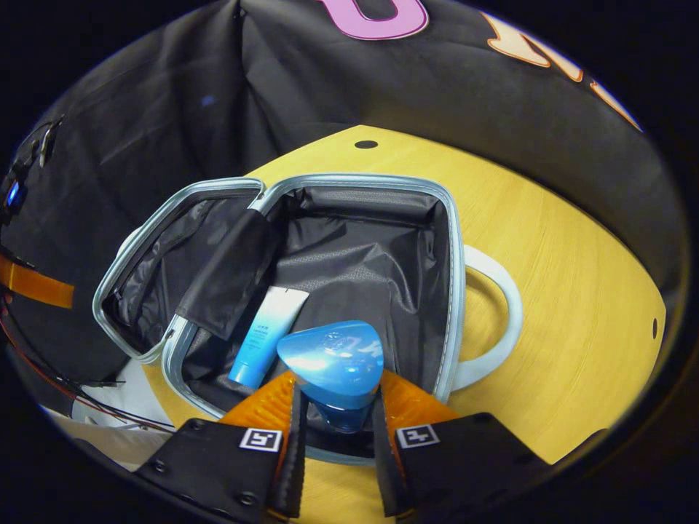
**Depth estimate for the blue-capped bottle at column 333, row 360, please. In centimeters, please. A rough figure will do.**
9 centimeters

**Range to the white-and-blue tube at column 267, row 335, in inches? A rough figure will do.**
8 inches

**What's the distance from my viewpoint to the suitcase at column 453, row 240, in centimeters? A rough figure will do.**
20 centimeters

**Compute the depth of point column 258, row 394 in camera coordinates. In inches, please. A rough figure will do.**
4 inches

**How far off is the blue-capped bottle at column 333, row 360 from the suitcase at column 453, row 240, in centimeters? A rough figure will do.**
16 centimeters

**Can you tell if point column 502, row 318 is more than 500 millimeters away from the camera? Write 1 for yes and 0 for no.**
0

